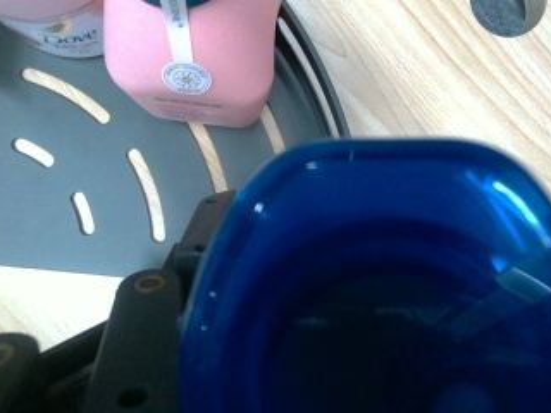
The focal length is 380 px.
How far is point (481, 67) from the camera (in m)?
0.230
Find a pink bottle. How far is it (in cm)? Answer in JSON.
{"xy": [190, 50], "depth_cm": 12.3}
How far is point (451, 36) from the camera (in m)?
0.229
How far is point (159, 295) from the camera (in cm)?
7.2
